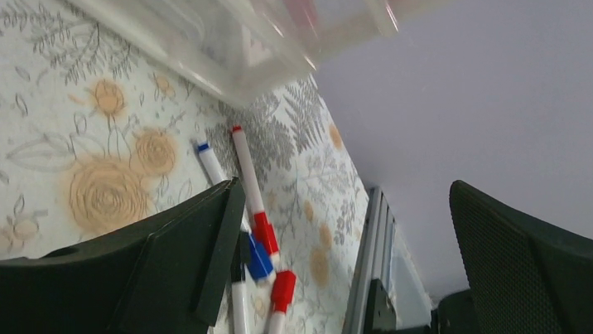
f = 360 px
1. Right or left: which way to slide the gripper toward the red-capped marker near (284, 284)? Format: JSON
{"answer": "left"}
2. Give me the fingertip distance to the red marker near (265, 234). Give it in mm. Format: JSON
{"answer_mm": 144}
3. What's the remaining forward stroke to the red-capped marker near (284, 284) (mm)? Format: JSON
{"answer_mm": 8}
